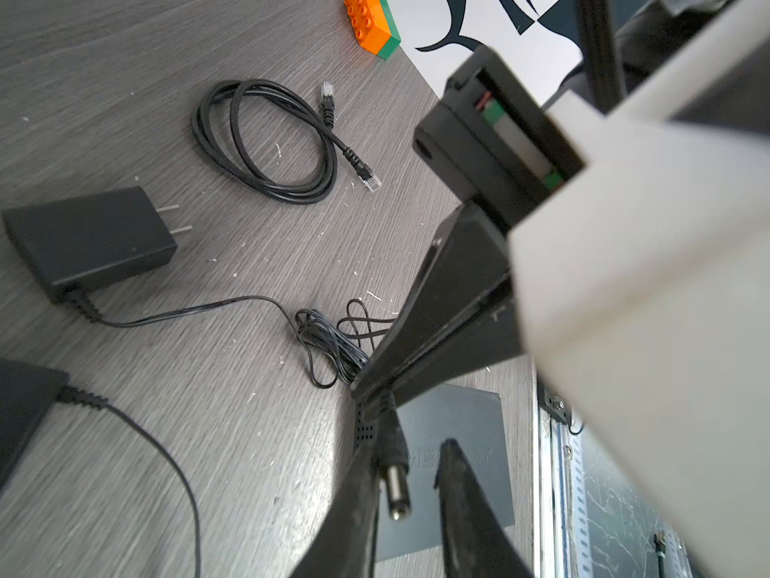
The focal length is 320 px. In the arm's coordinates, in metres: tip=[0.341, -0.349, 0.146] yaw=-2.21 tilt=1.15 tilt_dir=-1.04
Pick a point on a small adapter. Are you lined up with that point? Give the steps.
Small adapter: at (86, 242)
Going straight down, the gripper lands at: (246, 473)
Offset right in the image ≈ -0.099 m
Offset up in the image ≈ 0.082 m
Image right, in the arm's axes = (cos(yaw), sin(yaw)) = (cos(-2.21), sin(-2.21)) = (-0.597, -0.803)
Image up, in the arm's axes = (-sin(yaw), cos(yaw)) = (0.803, -0.597)
Move = offset right × image right + offset up × image up = -0.099 × (-0.597, -0.803) + 0.082 × (0.803, -0.597) = (0.125, 0.031) m
Goal = tip + move = (0.341, -0.349) + (0.125, 0.031) = (0.466, -0.318) m
Length of the move = √(0.125² + 0.031²) = 0.129 m
Lined up (within 0.02 m)? 0.129 ≥ 0.02, so no
